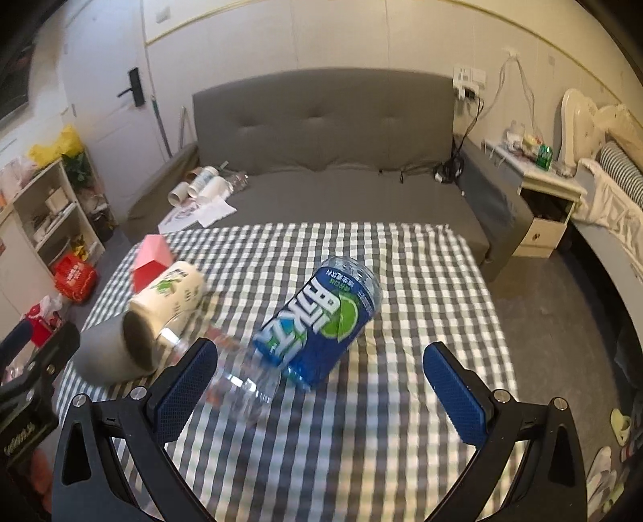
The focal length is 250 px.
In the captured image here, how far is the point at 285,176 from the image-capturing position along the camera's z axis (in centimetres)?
96.4

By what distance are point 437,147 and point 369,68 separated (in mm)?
436

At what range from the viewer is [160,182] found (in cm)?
82.4

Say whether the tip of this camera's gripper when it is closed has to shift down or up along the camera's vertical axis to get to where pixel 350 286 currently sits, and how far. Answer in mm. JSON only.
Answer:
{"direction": "up", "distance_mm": 22}

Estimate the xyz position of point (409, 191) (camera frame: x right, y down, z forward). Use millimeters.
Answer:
(317, -282, 825)

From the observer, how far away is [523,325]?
0.72 metres

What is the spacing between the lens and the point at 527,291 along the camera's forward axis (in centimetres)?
82.5

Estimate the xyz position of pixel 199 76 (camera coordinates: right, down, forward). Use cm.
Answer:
(-58.9, -93.7, 81.7)

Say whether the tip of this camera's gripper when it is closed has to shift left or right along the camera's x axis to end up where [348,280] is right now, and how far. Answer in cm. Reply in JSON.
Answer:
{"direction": "right", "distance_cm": 2.1}

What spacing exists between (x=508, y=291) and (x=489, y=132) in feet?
2.54

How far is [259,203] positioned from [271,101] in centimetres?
46.7

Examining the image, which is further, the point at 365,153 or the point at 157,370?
the point at 365,153

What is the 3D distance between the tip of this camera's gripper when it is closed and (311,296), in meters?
0.07

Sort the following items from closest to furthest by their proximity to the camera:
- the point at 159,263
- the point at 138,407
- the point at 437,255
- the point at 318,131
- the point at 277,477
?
the point at 138,407 → the point at 277,477 → the point at 159,263 → the point at 437,255 → the point at 318,131

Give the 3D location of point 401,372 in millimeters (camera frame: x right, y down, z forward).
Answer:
(73, 95, 204)

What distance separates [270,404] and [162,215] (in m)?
0.96

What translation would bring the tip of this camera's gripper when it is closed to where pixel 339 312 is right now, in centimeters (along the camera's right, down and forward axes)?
(1.3, -0.3, 5.7)

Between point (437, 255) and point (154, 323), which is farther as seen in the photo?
point (437, 255)

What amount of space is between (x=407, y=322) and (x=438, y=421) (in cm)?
10.9

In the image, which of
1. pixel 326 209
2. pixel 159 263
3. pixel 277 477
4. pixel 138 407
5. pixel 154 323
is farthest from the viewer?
pixel 326 209

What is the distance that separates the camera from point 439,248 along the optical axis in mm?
318

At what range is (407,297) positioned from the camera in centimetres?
26.5

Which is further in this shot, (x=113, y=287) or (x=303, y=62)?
(x=303, y=62)

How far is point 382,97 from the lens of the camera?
789 millimetres

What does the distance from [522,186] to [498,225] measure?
16.42 inches

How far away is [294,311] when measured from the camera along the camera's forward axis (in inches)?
7.33

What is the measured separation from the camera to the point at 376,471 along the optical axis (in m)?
0.14
